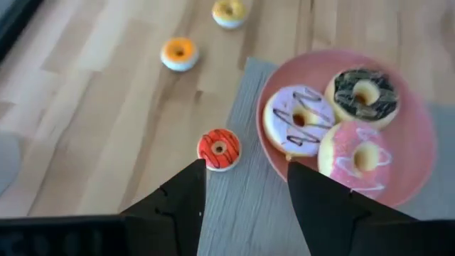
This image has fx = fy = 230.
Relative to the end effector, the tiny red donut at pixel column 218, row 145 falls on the left.
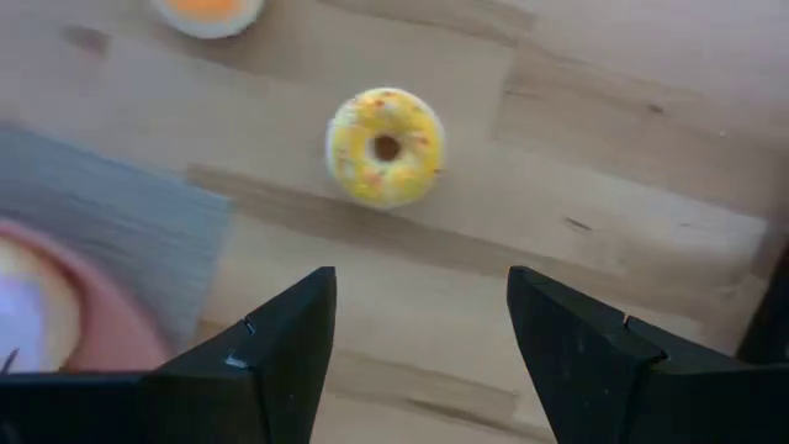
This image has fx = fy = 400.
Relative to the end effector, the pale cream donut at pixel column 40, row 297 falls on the left.
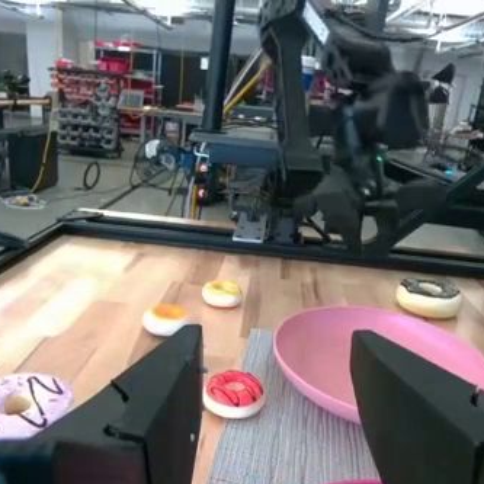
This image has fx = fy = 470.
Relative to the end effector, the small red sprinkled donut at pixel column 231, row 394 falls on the left.
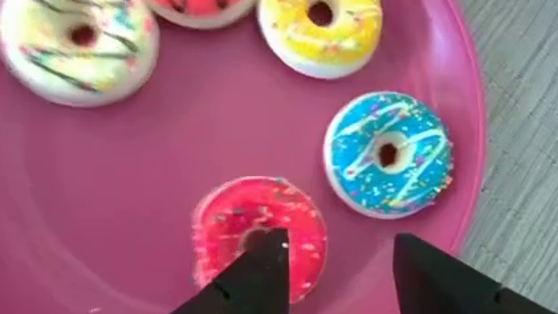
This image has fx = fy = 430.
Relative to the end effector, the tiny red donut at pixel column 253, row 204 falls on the left.
